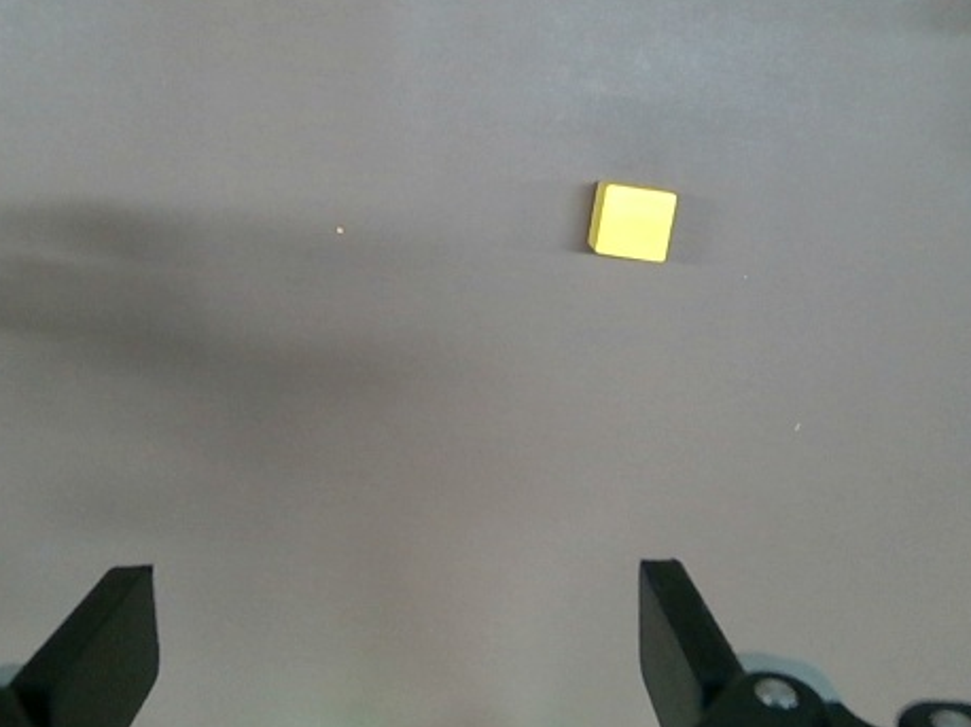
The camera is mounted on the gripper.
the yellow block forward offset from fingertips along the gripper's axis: 17 inches
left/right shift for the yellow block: Right: 6 inches
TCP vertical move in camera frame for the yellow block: Up
